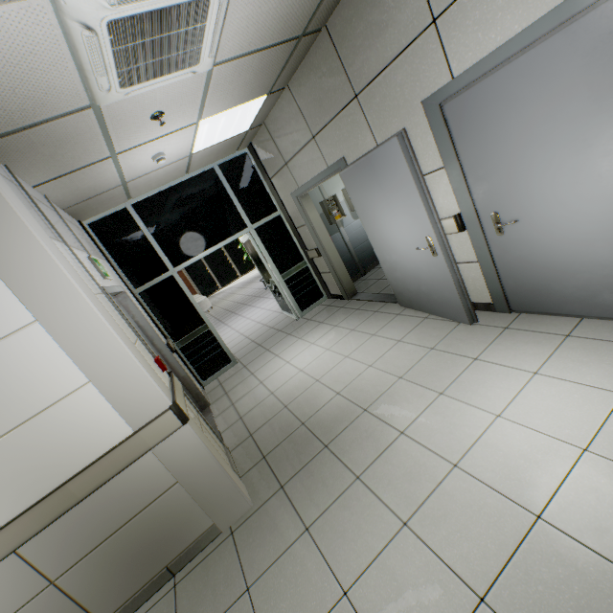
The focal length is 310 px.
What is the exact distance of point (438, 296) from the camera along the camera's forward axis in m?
3.47

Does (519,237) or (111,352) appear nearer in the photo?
(111,352)

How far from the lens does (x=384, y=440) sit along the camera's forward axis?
8.25 ft

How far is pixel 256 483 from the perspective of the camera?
9.21ft

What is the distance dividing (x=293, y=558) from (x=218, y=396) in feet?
10.4

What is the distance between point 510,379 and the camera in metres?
2.43

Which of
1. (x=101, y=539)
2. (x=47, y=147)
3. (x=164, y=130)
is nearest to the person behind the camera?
(x=101, y=539)

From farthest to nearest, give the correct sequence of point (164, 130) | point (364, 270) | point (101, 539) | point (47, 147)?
1. point (364, 270)
2. point (164, 130)
3. point (47, 147)
4. point (101, 539)

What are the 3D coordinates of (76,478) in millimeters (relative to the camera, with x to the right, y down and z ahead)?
(-1521, 1135, 2023)

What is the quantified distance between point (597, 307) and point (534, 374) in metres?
0.78

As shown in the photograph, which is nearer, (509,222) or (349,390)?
(509,222)

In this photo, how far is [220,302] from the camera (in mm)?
13852

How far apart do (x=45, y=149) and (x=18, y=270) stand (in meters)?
1.30

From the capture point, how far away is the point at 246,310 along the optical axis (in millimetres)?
9523

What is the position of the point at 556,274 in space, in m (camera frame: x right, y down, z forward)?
(2.09, -0.27, 2.57)

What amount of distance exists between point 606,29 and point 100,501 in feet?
13.8

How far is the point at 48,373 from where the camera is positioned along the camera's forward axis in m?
1.97

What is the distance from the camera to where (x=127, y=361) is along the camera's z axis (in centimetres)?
213

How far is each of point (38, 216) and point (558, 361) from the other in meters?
4.16

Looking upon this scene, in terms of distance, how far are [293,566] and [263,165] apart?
5600 millimetres

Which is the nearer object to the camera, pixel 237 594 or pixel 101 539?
pixel 237 594

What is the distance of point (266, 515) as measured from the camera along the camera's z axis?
2436 millimetres

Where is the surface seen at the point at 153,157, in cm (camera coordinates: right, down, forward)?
(-187, -183, 376)
